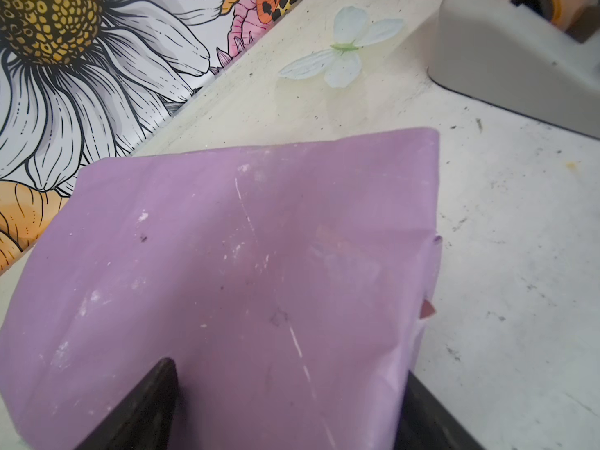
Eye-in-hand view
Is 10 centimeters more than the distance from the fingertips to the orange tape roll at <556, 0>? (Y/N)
N

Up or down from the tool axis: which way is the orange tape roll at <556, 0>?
up

